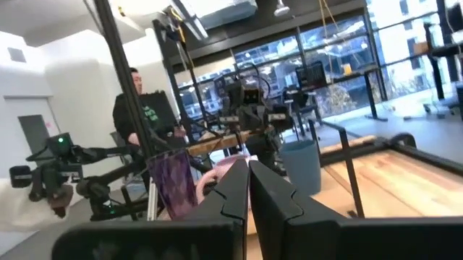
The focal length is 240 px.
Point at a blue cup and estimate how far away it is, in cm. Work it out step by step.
Location: (298, 152)
Opposite edges: (286, 170), (320, 166)
Span in pixels = √((320 - 286)² + (170 - 166)²) = 34 px
Real span ≈ 6.8 cm
Distance from the camera = focal length × real span / span in pixels = 240 × 6.8 / 34 = 48.0 cm
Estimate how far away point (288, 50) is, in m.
4.314
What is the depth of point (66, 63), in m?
3.801
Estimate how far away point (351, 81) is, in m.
4.012
